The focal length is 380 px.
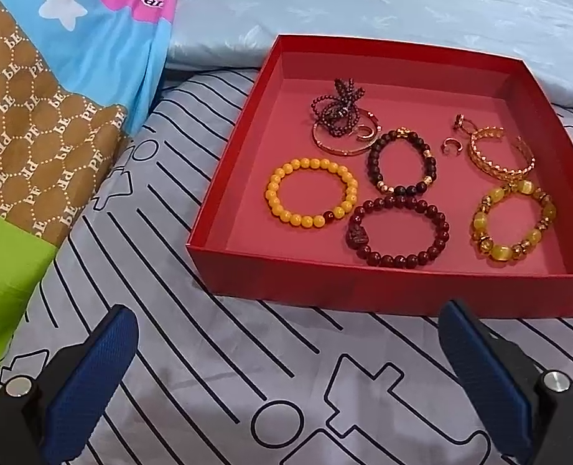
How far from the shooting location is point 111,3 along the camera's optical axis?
14.33 inches

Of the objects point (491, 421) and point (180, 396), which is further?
point (180, 396)

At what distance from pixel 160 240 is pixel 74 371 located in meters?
0.17

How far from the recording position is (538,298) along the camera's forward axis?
0.17m

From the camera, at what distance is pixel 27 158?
0.27 m

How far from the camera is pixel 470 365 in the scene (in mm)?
91

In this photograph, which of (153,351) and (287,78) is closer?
(153,351)

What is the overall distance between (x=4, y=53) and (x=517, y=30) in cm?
55.1

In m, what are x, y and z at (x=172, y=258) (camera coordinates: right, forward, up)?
(-0.072, 0.236, -0.017)

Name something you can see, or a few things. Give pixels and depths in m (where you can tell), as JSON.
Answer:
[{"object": "shallow red box", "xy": [397, 288], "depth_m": 0.178}, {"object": "gold cuff", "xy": [503, 154], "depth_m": 0.273}, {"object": "dark bead strand", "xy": [341, 120]}]

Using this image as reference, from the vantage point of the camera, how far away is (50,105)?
0.967 ft

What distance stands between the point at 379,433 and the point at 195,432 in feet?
0.30

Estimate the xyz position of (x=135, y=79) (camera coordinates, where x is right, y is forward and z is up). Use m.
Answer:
(-0.150, 0.334, 0.148)

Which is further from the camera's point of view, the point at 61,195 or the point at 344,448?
the point at 61,195

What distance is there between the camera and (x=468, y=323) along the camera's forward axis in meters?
0.10

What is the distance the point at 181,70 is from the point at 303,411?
0.35 m

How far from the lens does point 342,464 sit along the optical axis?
0.523 feet

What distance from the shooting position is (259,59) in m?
0.35
